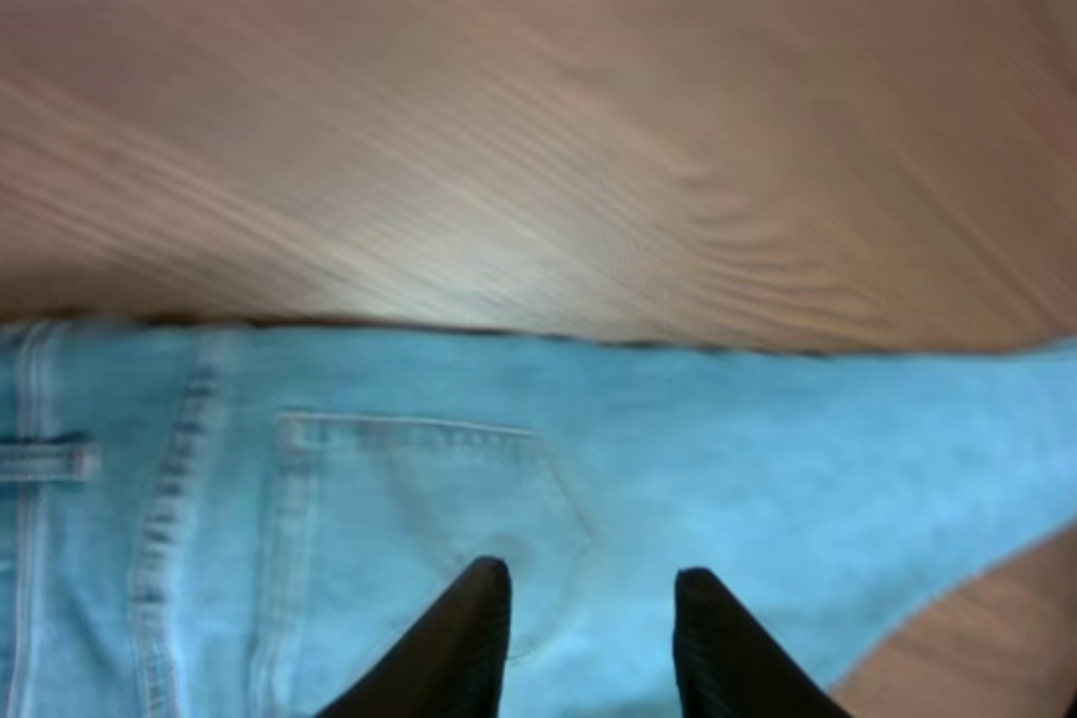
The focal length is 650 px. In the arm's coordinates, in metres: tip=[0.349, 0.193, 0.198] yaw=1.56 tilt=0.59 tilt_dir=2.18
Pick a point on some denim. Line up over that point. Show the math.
Denim: at (238, 485)
Going straight down, the gripper lands at: (361, 383)
Error right in the image: about -0.049 m
Error up in the image: about -0.039 m
Image right, in the arm's axes = (cos(yaw), sin(yaw)) = (cos(1.56), sin(1.56)) = (0.011, 1.000)
Image up, in the arm's axes = (-sin(yaw), cos(yaw)) = (-1.000, 0.011)
Move = error right * image right + error up * image up = -0.049 * (0.011, 1.000) + (-0.039) * (-1.000, 0.011) = (0.038, -0.049) m
Goal = tip + move = (0.349, 0.193) + (0.038, -0.049) = (0.387, 0.144) m
Length of the move = sqrt(0.038^2 + (-0.049)^2) = 0.062 m
Lined up to begin with (within 0.02 m)? 0.062 >= 0.02, so no
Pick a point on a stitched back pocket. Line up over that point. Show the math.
Stitched back pocket: at (409, 495)
Going straight down, the gripper lands at: (361, 383)
Error right in the image: about 0.019 m
Error up in the image: about -0.052 m
Image right, in the arm's axes = (cos(yaw), sin(yaw)) = (cos(1.56), sin(1.56)) = (0.011, 1.000)
Image up, in the arm's axes = (-sin(yaw), cos(yaw)) = (-1.000, 0.011)
Move = error right * image right + error up * image up = 0.019 * (0.011, 1.000) + (-0.052) * (-1.000, 0.011) = (0.052, 0.018) m
Goal = tip + move = (0.349, 0.193) + (0.052, 0.018) = (0.401, 0.211) m
Length of the move = sqrt(0.052^2 + 0.018^2) = 0.055 m
Lined up to begin with (within 0.02 m)? 0.055 >= 0.02, so no
